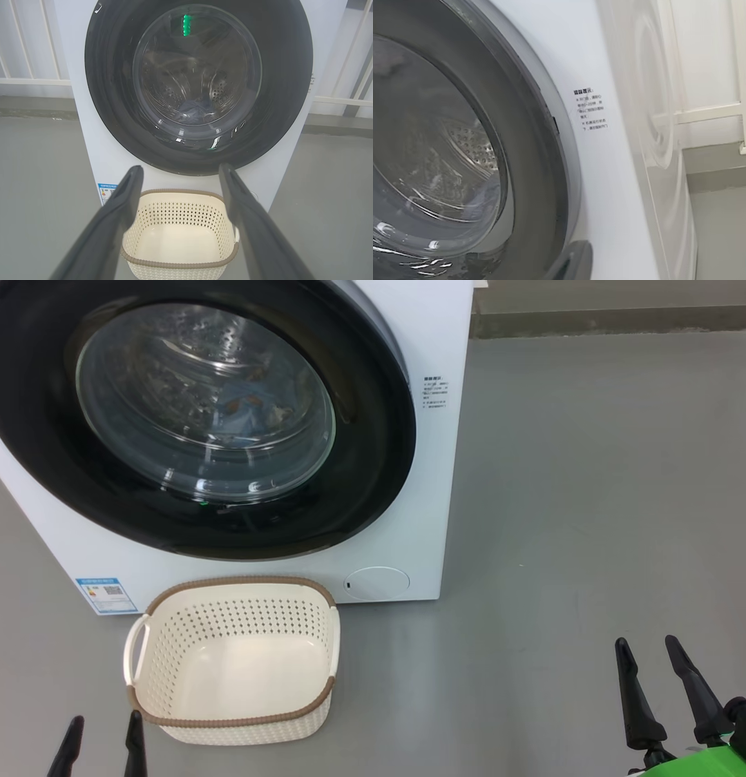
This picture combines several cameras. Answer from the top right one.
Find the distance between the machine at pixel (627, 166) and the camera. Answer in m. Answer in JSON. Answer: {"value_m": 0.435}
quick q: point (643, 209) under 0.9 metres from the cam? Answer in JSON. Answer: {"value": true}
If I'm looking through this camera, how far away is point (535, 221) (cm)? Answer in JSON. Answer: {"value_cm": 44.4}
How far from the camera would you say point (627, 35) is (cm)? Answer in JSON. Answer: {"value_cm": 47.9}
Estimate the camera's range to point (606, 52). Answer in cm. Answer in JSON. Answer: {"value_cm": 41.0}
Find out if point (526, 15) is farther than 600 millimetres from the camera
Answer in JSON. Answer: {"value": false}
